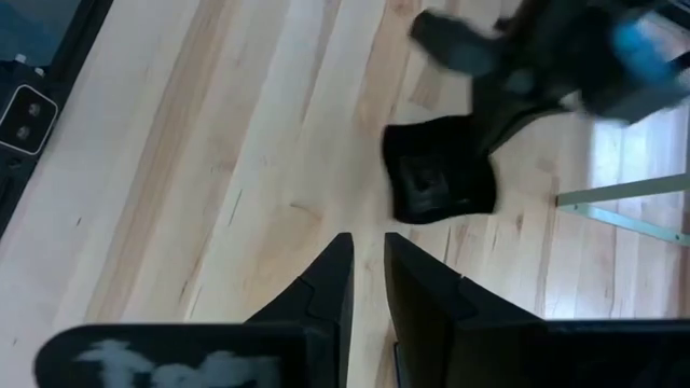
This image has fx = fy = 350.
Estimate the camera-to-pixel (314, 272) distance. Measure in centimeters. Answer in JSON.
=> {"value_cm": 7.7}
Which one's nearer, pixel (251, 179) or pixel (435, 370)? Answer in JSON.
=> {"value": "pixel (435, 370)"}
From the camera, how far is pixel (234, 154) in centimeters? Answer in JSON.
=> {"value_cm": 31.0}
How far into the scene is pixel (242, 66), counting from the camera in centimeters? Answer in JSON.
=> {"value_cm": 32.2}
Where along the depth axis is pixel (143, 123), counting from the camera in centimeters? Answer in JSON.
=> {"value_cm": 29.2}
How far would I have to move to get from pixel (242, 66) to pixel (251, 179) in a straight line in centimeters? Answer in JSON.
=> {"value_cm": 10.6}
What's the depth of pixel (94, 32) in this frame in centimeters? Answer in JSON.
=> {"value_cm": 29.0}
